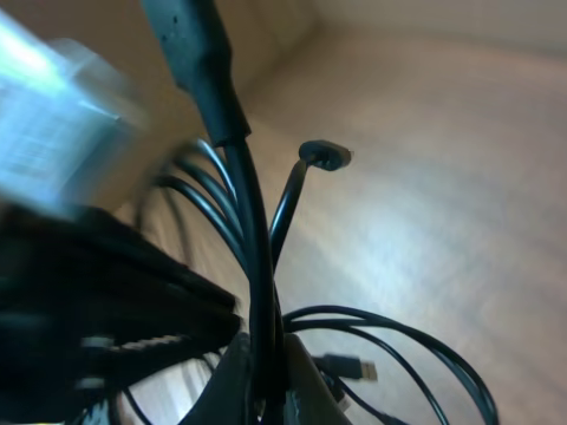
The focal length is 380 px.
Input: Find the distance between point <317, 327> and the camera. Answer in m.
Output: 0.453 m
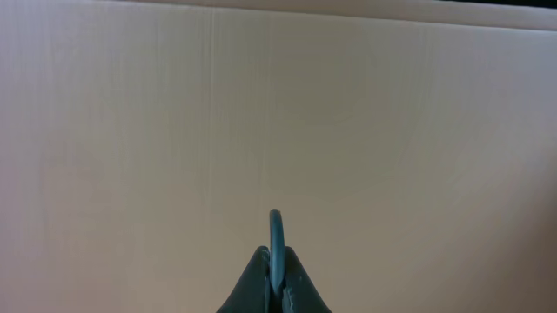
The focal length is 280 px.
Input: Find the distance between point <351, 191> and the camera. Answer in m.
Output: 0.506 m
